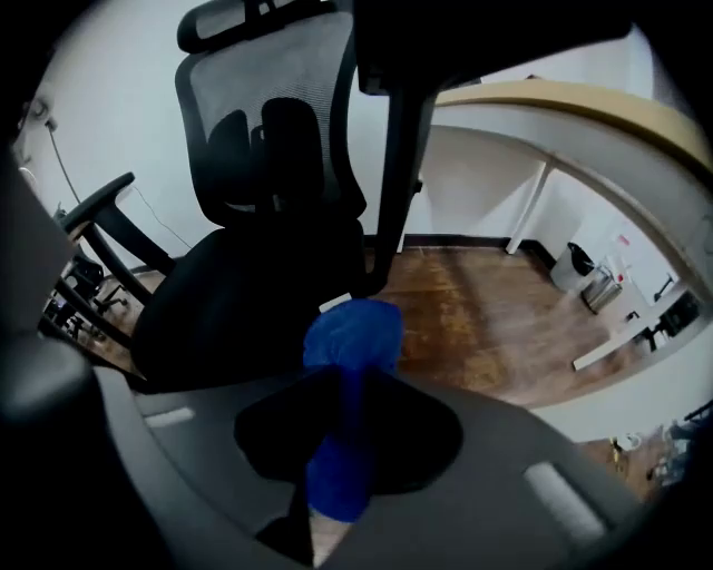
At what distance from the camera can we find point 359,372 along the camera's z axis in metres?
0.096

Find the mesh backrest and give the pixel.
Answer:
(267, 112)
